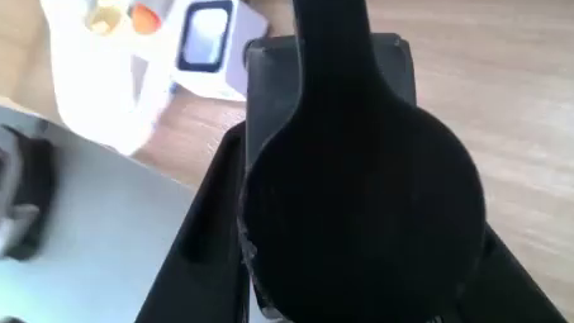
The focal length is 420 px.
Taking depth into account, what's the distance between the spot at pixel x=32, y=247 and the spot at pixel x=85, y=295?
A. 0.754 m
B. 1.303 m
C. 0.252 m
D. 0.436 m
D
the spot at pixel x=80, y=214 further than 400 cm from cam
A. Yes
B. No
B
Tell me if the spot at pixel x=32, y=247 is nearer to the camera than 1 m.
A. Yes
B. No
B
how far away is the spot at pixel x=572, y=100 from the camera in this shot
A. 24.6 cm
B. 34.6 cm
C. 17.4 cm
B
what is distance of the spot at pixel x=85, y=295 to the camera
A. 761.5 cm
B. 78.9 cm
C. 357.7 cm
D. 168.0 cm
D
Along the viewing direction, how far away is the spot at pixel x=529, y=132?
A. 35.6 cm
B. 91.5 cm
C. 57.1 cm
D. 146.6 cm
A
